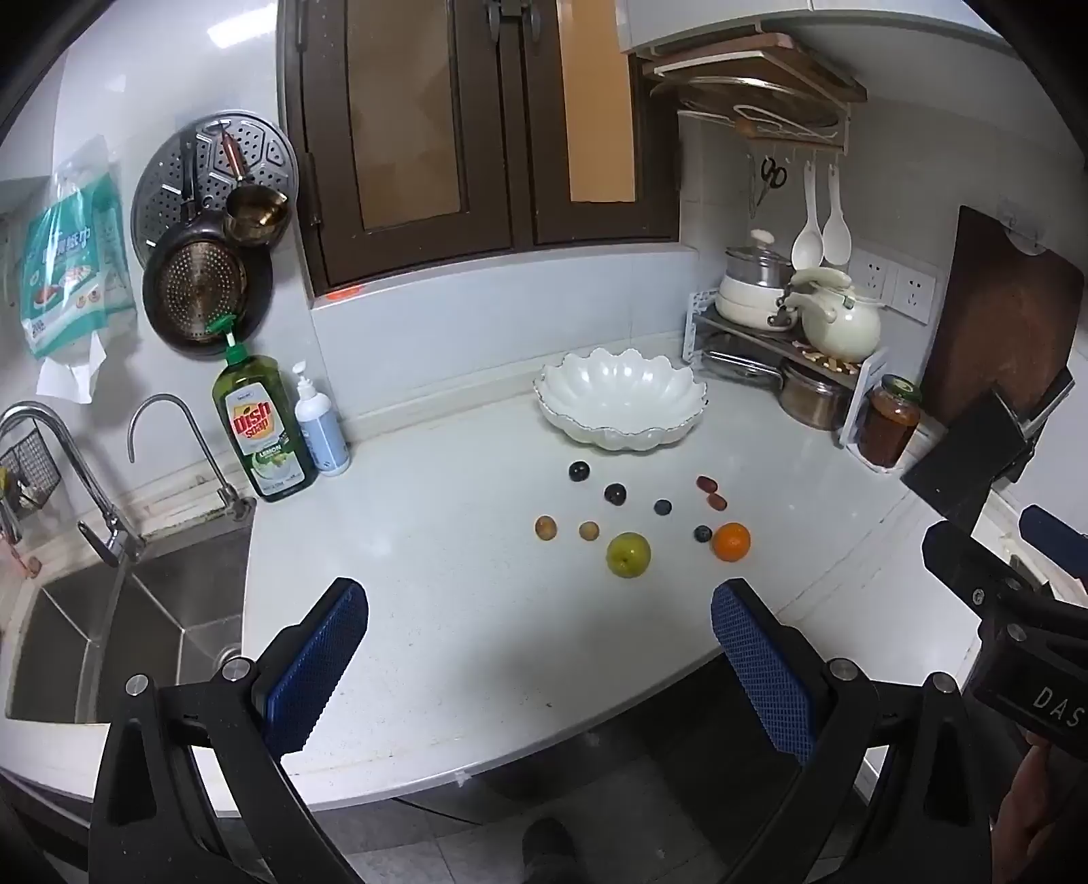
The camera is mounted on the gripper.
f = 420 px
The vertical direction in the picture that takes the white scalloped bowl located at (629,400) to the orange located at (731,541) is down.
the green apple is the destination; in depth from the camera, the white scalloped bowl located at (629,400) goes closer
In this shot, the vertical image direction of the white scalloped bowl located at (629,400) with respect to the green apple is up.
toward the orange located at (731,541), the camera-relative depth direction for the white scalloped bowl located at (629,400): closer
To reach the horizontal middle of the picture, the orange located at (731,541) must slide left.
